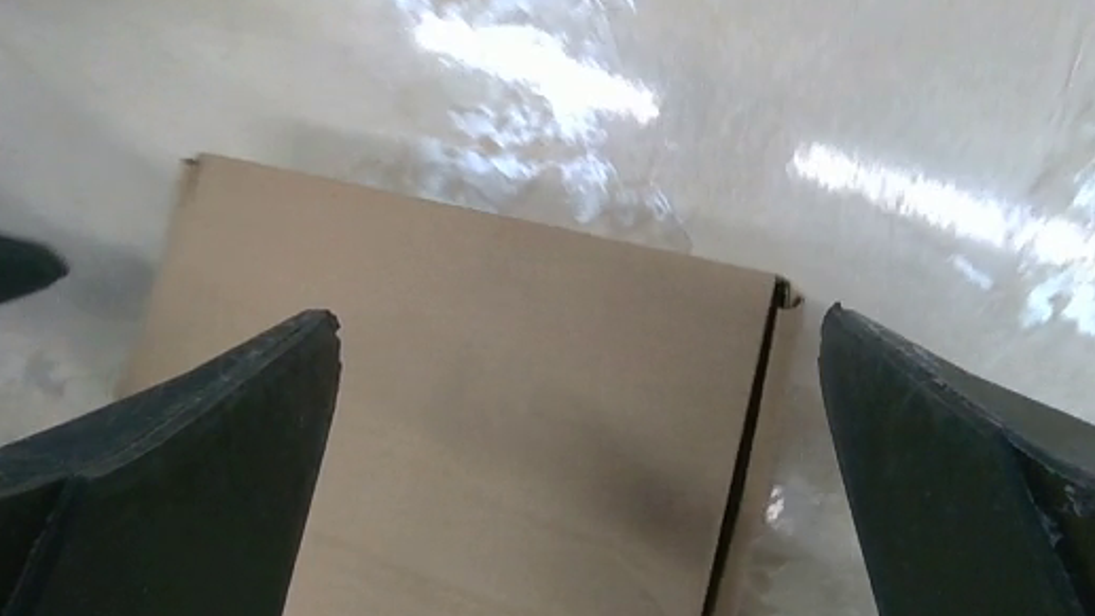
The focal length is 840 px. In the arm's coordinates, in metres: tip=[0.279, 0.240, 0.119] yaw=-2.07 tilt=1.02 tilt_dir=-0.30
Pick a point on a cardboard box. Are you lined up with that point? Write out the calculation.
Cardboard box: pixel (545, 487)
Going straight down, the gripper lands at: (646, 325)
Error right in the picture: about -0.025 m
Error up in the picture: about -0.039 m
Picture right, in the arm's axes = (cos(yaw), sin(yaw)) = (cos(-2.07), sin(-2.07)) = (-0.479, -0.878)
Picture up, in the arm's axes = (-sin(yaw), cos(yaw)) = (0.878, -0.479)
Move = error right * picture right + error up * picture up = -0.025 * (-0.479, -0.878) + (-0.039) * (0.878, -0.479) = (-0.022, 0.041) m
Target = tip + move = (0.279, 0.240) + (-0.022, 0.041) = (0.257, 0.281) m
Length of the move = sqrt((-0.022)^2 + 0.041^2) = 0.047 m
Lined up (within 0.02 m)? 0.047 >= 0.02, so no
